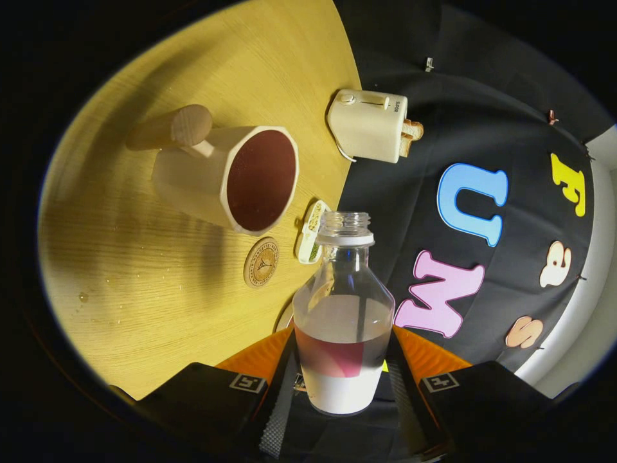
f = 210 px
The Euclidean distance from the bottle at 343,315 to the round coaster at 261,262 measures 22 centimetres.
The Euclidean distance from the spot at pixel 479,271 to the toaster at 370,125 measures 65 centimetres.
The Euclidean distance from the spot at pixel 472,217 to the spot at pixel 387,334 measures 70 centimetres.
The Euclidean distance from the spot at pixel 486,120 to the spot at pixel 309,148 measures 81 centimetres.
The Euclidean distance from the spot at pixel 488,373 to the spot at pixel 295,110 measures 39 centimetres.
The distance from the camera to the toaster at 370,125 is 35 centimetres.
